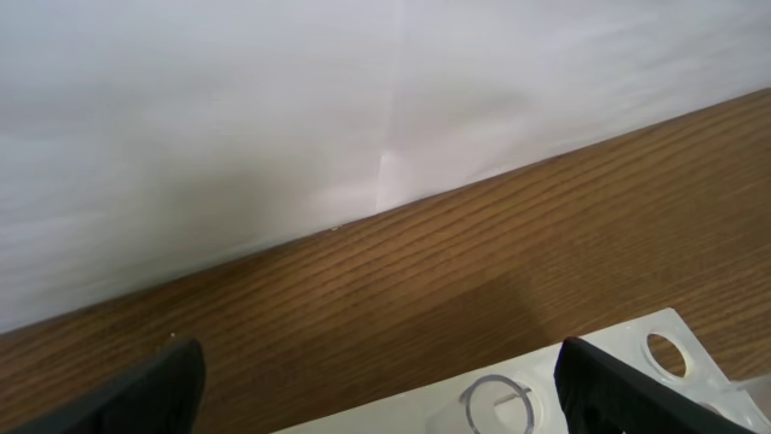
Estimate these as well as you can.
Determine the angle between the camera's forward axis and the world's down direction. Roughly 36°.
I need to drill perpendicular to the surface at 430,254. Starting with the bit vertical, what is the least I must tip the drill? Roughly 0°.
